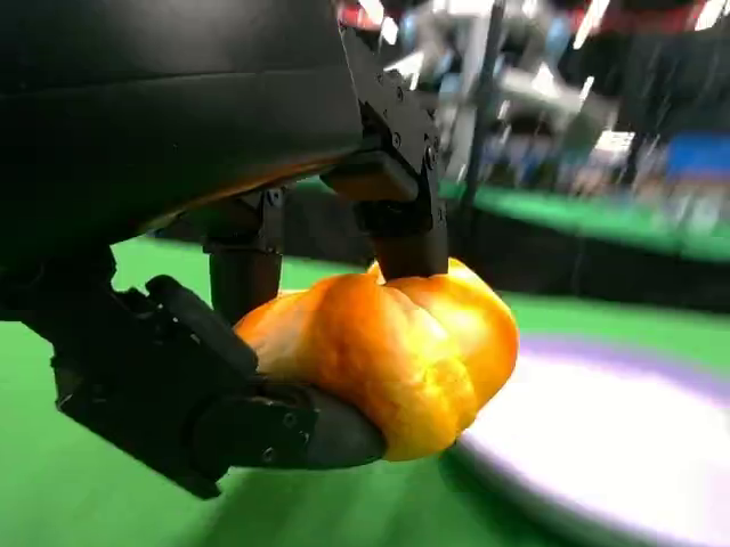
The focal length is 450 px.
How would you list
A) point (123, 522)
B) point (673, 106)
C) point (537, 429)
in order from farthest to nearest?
point (673, 106) > point (537, 429) > point (123, 522)

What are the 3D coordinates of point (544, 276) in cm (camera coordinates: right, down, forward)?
(36.9, 0.2, 95.5)

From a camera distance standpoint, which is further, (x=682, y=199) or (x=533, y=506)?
(x=682, y=199)

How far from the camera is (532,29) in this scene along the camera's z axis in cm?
168.8

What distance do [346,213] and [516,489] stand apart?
3.401 feet

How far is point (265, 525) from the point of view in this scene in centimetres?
15.8

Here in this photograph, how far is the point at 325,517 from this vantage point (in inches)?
6.47

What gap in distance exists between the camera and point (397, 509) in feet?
0.563

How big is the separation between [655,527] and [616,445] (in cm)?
5.7

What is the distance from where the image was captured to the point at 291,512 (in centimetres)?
16.5

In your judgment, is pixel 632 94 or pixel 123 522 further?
pixel 632 94

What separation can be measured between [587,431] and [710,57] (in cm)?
245.8

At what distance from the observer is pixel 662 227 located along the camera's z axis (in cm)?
87.5

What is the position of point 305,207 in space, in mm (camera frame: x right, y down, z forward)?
(-175, -179, 1196)

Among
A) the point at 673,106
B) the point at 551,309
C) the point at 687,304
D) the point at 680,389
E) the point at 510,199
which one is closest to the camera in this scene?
the point at 680,389

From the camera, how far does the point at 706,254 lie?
85.6cm

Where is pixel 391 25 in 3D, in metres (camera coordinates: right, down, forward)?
(0.083, -1.015, 1.805)

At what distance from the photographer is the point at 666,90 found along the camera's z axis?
2.125 metres

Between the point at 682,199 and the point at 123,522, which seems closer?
the point at 123,522

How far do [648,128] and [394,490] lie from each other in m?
2.576

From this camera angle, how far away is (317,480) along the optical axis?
184mm

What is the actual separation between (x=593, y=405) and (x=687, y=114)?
8.015 feet

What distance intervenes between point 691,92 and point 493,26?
5.718 ft
